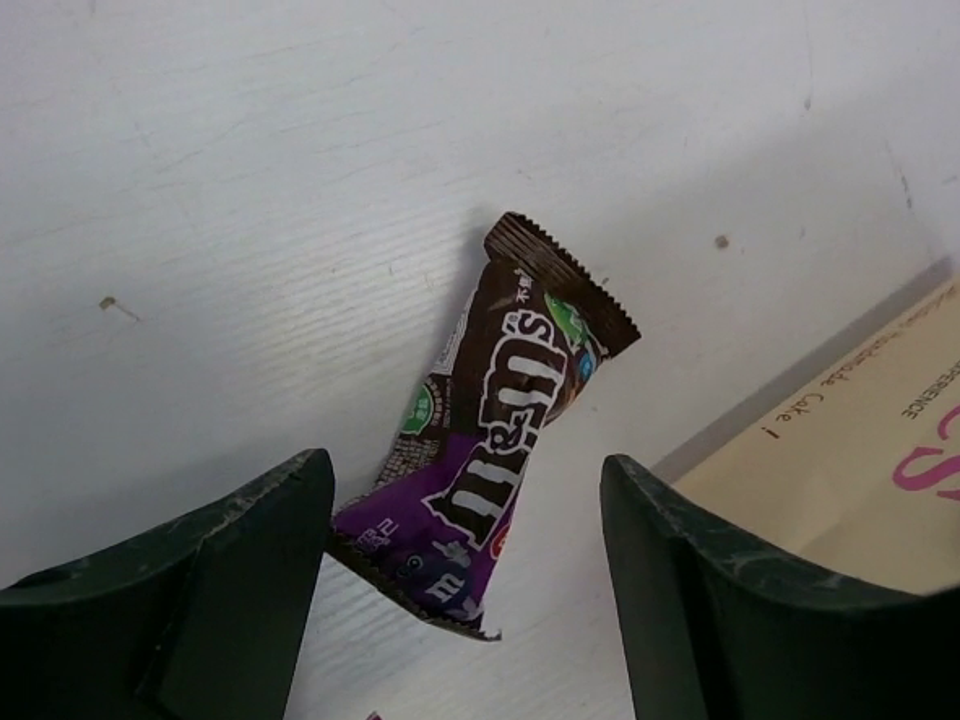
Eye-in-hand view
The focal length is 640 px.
Query: Is the purple-blue snack bag at pixel (540, 325) within a radius of 10 cm around the gripper fingertips? (yes/no)
Result: Yes.
